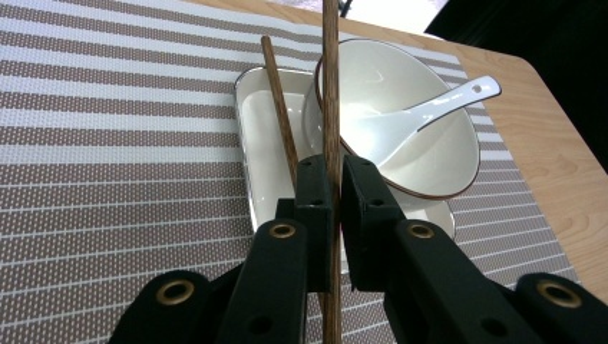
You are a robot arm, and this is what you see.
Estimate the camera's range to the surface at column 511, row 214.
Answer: It's roughly 28.5cm from the lens.
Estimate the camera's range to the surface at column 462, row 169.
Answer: It's roughly 19.1cm from the lens.
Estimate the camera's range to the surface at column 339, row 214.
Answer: It's roughly 9.8cm from the lens.
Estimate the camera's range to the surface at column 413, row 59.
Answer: It's roughly 21.5cm from the lens.
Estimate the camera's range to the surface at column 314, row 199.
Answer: It's roughly 8.0cm from the lens.
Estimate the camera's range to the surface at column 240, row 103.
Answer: It's roughly 21.4cm from the lens.
